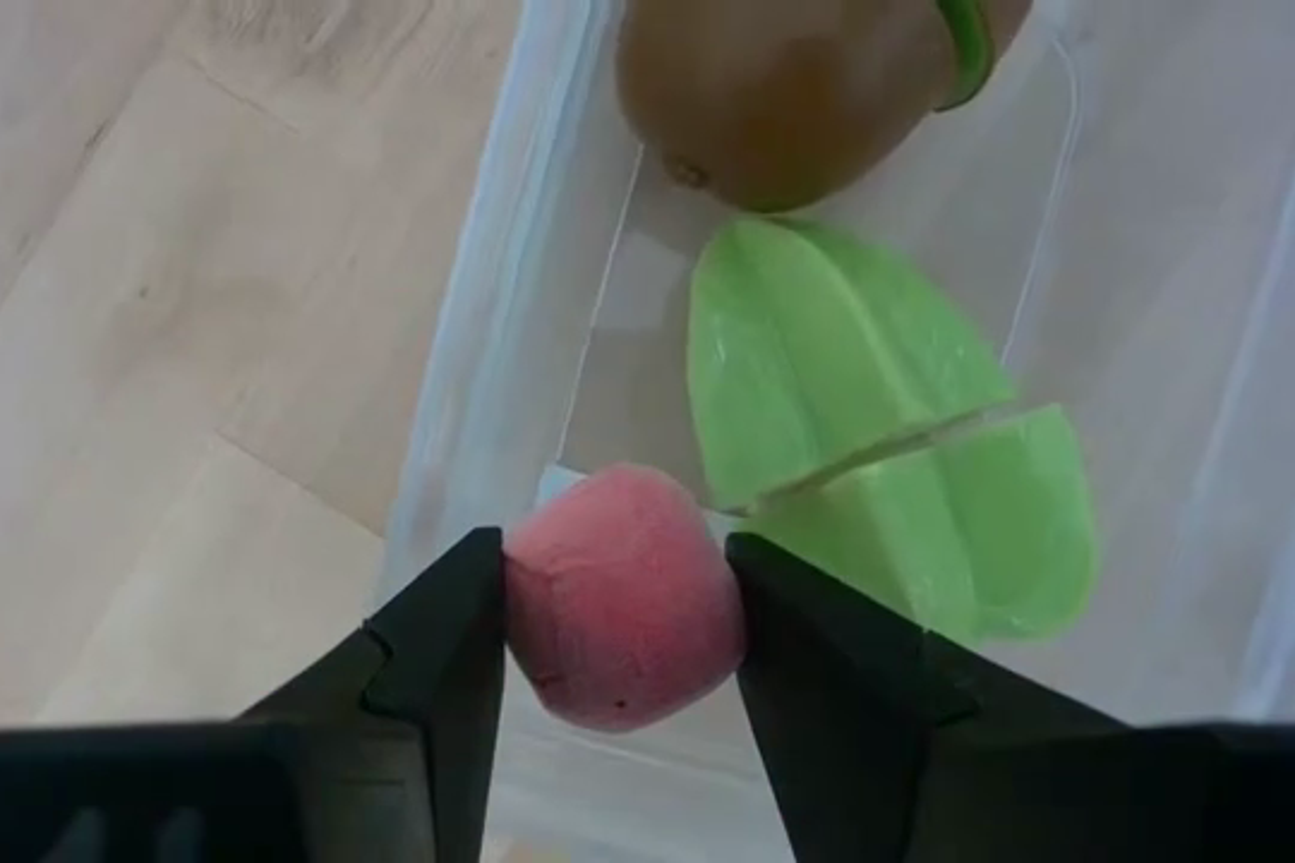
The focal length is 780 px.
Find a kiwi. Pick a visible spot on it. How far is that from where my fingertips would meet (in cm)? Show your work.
Where the fingertips would meet: pixel (629, 575), depth ≈ 11.0 cm
Kiwi: pixel (778, 94), depth ≈ 10.7 cm
Forward = object depth − fingertip depth = 10.7 − 11.0 = -0.3 cm
Right of the fingertips ≈ 2.0 cm
Down from the fingertips ≈ -6.7 cm
Straight-line distance = √(forward² + right² + down²) = √((-0.3)² + 2.0² + (-6.7)²) = 7.0 cm
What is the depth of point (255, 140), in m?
0.147
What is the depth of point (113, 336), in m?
0.148
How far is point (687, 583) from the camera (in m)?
0.094
